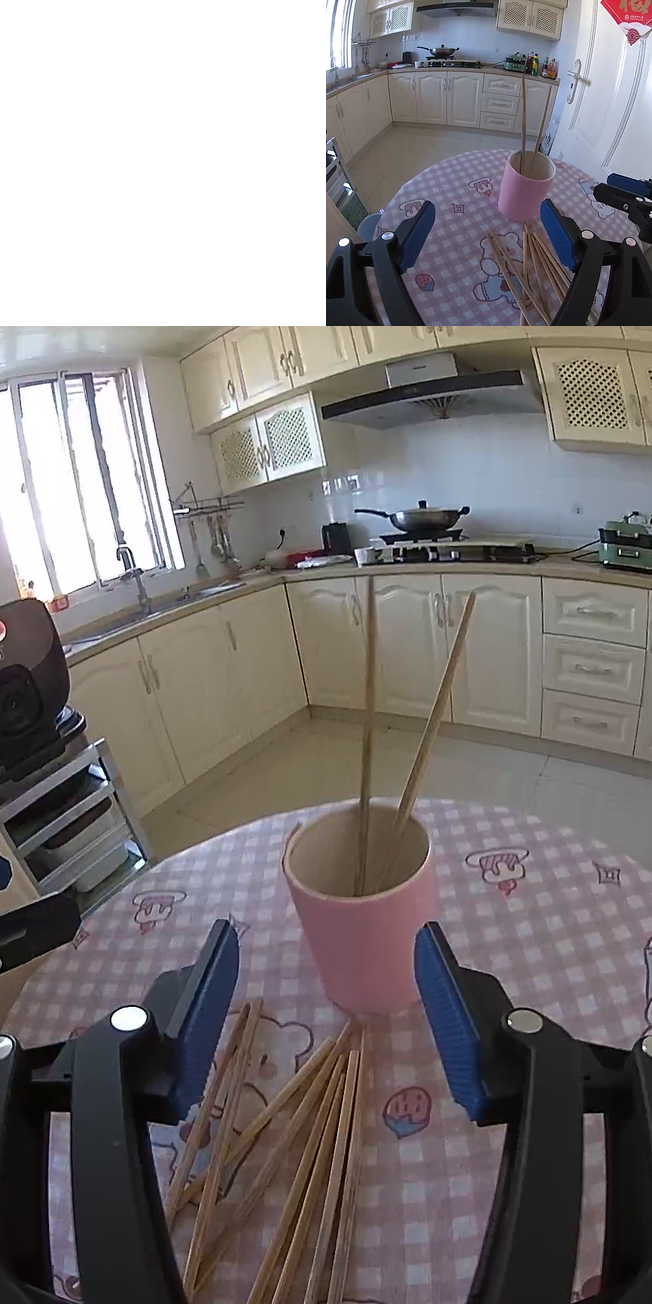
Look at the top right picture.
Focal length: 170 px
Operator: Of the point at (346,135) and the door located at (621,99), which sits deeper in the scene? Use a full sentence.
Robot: Of the point at (346,135) and the door located at (621,99), the one farther from the camera is the point at (346,135).
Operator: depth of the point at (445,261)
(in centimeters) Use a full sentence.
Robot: The z-distance from the camera to the point at (445,261) is 21.6 cm.
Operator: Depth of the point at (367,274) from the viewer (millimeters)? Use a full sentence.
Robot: From where the picture was taken, the point at (367,274) is about 162 mm away.
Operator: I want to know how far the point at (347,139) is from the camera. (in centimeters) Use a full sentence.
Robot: From the viewpoint of this photo, the point at (347,139) is 114.5 cm away.
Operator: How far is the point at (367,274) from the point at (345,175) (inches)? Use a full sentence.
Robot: The point at (345,175) lies at a distance from the point at (367,274) of about 28.1 in.
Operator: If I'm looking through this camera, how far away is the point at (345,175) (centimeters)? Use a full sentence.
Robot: Looking through the camera, the point at (345,175) is about 61.4 cm away.
